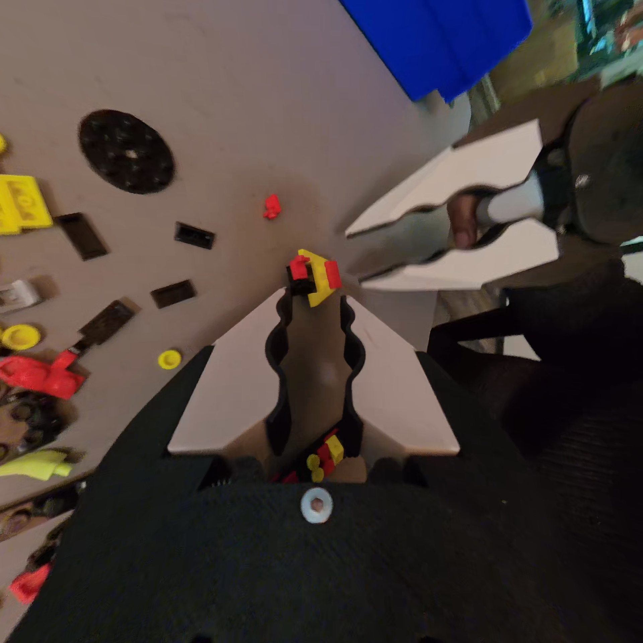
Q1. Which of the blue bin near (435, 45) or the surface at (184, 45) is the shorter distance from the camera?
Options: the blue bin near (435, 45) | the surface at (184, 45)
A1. the surface at (184, 45)

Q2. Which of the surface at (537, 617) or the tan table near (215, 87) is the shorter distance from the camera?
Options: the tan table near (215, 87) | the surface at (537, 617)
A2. the surface at (537, 617)

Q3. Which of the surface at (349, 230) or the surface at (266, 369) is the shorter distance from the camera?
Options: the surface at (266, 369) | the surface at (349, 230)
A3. the surface at (266, 369)

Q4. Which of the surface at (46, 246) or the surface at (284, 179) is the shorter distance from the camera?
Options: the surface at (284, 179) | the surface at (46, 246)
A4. the surface at (46, 246)

